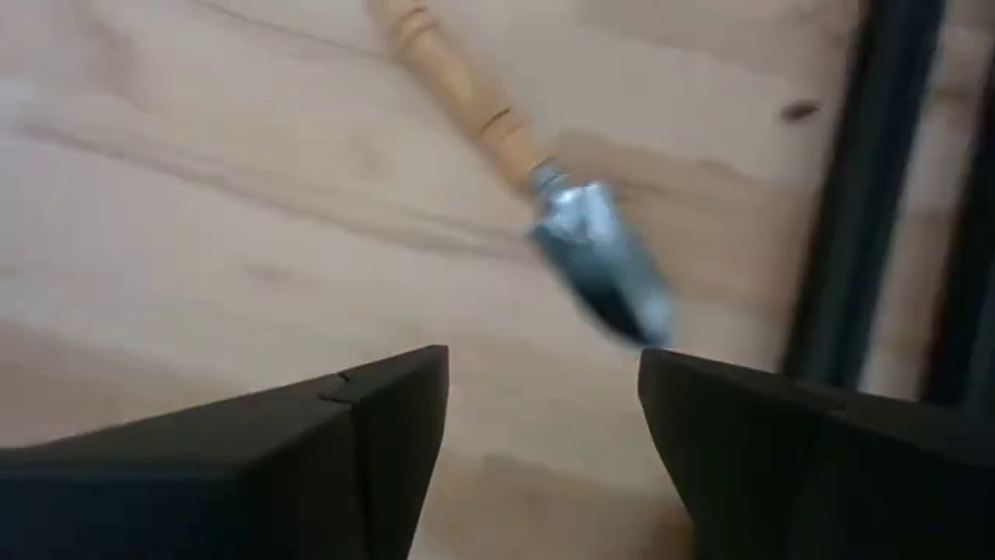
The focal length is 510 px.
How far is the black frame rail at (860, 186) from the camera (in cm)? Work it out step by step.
True span ≈ 2.8 cm
Edges: (826, 179), (899, 196)
Span in the image = sqrt((899 - 826)^2 + (196 - 179)^2) = 75 px
Depth = focal length * true span / span in the image = 510 * 2.8 / 75 = 19.0 cm
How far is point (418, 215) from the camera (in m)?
0.205
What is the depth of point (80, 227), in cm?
20.8
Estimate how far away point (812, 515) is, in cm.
5.9
